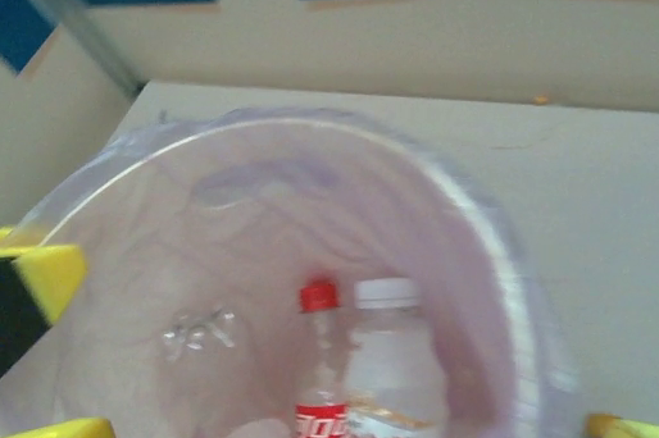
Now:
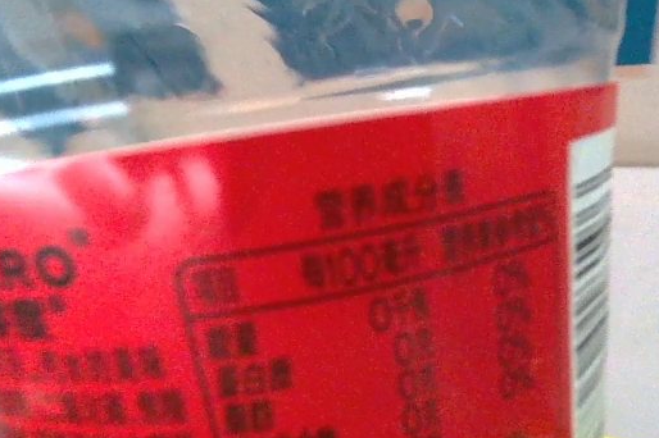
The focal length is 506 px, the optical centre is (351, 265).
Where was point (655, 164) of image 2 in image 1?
out of view
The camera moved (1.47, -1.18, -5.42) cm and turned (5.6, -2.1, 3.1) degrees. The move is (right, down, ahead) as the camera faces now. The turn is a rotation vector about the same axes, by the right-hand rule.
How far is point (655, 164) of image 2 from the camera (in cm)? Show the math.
Match in image 1: out of view, so can't triangulate
Estimated depth ≈ 58.9 cm
